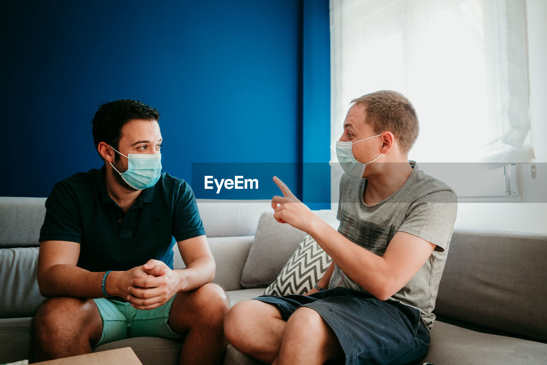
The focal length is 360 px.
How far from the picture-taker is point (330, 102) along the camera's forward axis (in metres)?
3.18

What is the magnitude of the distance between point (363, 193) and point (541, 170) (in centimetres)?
112

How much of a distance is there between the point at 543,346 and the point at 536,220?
93 cm

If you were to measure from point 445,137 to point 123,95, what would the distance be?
2041mm

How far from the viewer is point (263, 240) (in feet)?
6.57

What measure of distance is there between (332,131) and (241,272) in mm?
1583

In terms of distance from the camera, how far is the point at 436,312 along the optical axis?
1.39 m

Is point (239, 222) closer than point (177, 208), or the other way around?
point (177, 208)

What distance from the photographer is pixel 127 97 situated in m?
2.39

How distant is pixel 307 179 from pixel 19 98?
2.08 metres

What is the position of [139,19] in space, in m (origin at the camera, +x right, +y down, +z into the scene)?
(-0.91, -1.10, 2.46)

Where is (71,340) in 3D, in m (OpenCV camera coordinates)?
(-0.56, 0.44, 1.01)

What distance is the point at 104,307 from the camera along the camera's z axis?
1.20 metres

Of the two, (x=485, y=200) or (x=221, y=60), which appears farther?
(x=221, y=60)

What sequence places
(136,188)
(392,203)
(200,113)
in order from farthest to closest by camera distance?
1. (200,113)
2. (136,188)
3. (392,203)

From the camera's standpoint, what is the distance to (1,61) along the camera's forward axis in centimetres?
209

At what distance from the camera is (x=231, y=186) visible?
109 inches

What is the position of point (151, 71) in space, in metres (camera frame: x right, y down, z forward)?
(-0.84, -0.76, 2.49)

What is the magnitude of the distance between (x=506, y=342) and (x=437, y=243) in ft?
1.38

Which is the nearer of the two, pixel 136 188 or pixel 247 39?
pixel 136 188

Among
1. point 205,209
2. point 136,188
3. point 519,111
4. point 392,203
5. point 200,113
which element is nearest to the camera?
point 392,203

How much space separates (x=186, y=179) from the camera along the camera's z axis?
8.44 feet

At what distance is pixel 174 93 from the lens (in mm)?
2559
